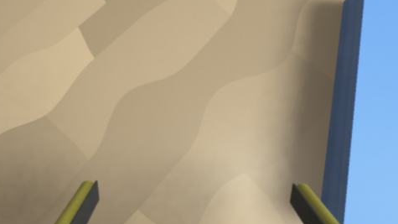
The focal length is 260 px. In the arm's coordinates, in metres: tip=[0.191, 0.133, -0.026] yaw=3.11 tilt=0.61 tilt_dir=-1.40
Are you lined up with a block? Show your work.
Block: pixel (390, 110)
Where the gripper would land if lowered vertically: (201, 192)
Offset right in the picture ≈ 0.095 m
Offset up in the picture ≈ 0.039 m
Picture right, in the arm's axes = (cos(yaw), sin(yaw)) = (cos(3.11), sin(3.11)) = (-1.000, 0.032)
Picture up, in the arm's axes = (-sin(yaw), cos(yaw)) = (-0.032, -1.000)
Move = offset right * picture right + offset up * picture up = 0.095 * (-1.000, 0.032) + 0.039 * (-0.032, -1.000) = (-0.096, -0.036) m
Target = tip + move = (0.191, 0.133) + (-0.096, -0.036) = (0.095, 0.097) m
Distance to move = sqrt((-0.096)^2 + (-0.036)^2) = 0.103 m
Lined up (within 0.02 m)? 0.103 >= 0.02, so no
